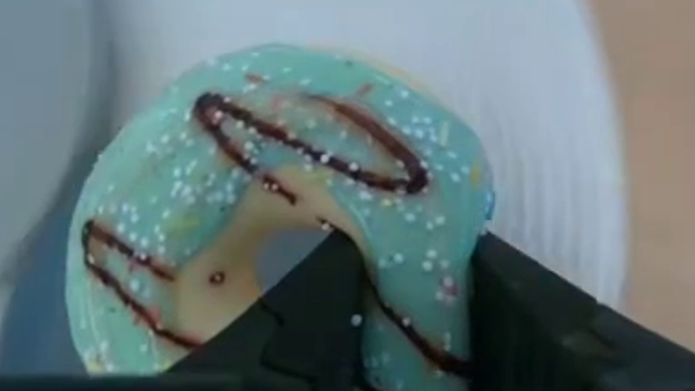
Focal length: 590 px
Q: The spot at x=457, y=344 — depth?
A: Around 9.4 centimeters.
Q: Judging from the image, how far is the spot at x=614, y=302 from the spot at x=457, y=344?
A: Around 9.4 centimeters.
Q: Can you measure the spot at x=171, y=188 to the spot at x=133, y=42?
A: Around 15.8 centimeters.
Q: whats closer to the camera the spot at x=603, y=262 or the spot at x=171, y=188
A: The spot at x=171, y=188.
